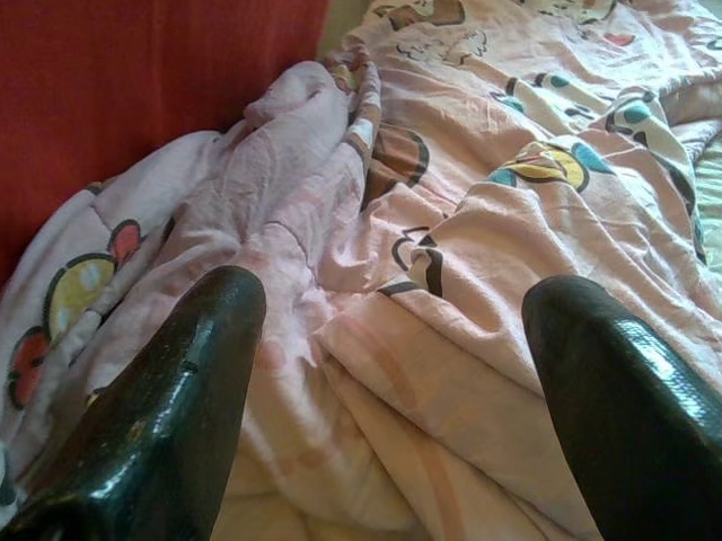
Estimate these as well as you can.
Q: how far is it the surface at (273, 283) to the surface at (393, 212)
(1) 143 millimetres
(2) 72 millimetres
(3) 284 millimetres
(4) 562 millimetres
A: (1) 143 millimetres
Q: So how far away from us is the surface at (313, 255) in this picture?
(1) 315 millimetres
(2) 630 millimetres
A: (1) 315 millimetres
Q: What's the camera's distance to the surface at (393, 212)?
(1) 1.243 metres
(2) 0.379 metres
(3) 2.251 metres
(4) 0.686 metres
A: (2) 0.379 metres
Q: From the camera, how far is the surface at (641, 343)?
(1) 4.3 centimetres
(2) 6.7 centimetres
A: (2) 6.7 centimetres
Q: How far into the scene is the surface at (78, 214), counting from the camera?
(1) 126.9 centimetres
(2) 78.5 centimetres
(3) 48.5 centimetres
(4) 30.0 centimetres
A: (4) 30.0 centimetres
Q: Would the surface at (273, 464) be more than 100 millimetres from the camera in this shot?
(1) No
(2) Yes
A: (2) Yes
